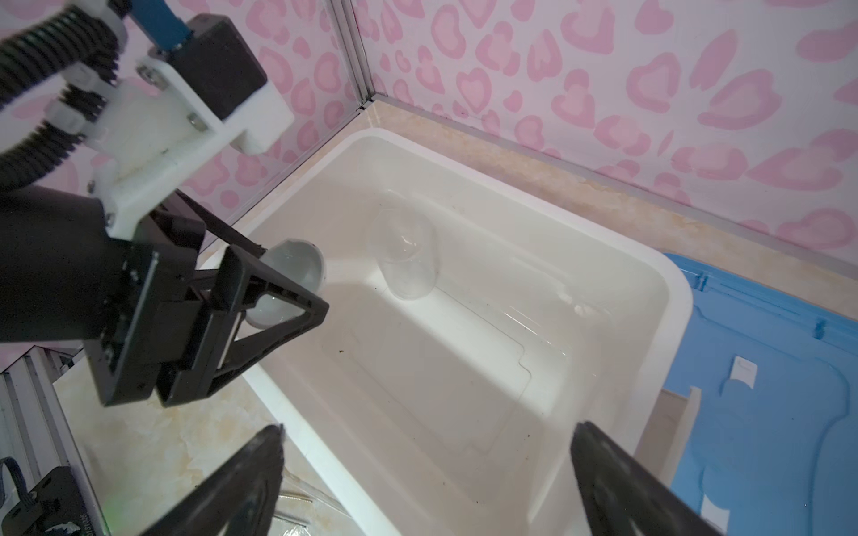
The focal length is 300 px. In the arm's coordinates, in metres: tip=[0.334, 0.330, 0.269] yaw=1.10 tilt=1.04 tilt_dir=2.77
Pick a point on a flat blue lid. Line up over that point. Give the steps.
Flat blue lid: at (765, 371)
Spot straight below the gripper: (464, 462)
Offset right in the picture ≈ 0.312 m
Offset up in the picture ≈ 0.070 m
Picture right, in the arm's axes = (cos(yaw), sin(yaw)) = (cos(1.10), sin(1.10)) = (0.454, 0.891)
Picture up, in the arm's axes = (-sin(yaw), cos(yaw)) = (-0.891, 0.454)
Move = offset right · picture right + offset up · picture up = 0.312 · (0.454, 0.891) + 0.070 · (-0.891, 0.454) = (0.079, 0.310) m
Goal = tip + move = (0.334, 0.330) + (0.079, 0.310) = (0.413, 0.640) m
Distance to move = √(0.079² + 0.310²) = 0.320 m
Lined up before moving (within 0.02 m)? 0.320 ≥ 0.02, so no
